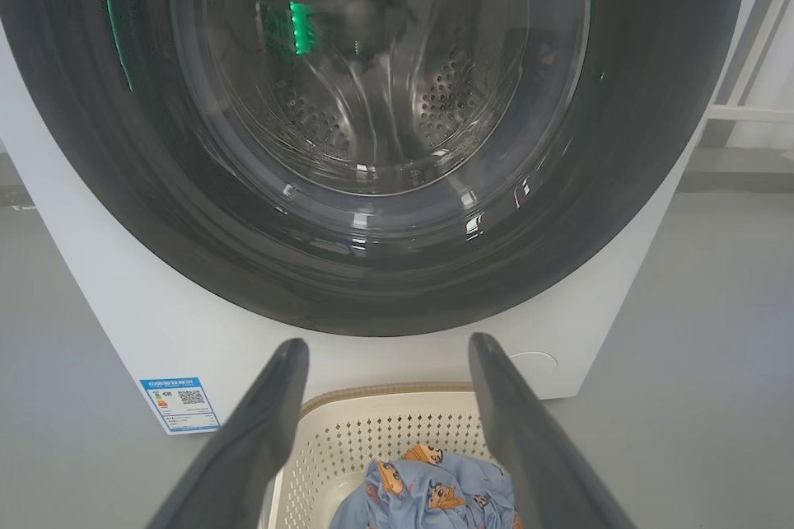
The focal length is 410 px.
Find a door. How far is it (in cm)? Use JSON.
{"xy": [366, 259], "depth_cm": 38.1}
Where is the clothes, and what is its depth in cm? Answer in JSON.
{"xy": [426, 514], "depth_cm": 38.8}
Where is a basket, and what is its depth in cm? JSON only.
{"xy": [359, 436], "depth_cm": 48.8}
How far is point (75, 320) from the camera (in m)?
0.730
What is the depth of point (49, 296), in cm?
78.1
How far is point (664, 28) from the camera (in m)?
0.273
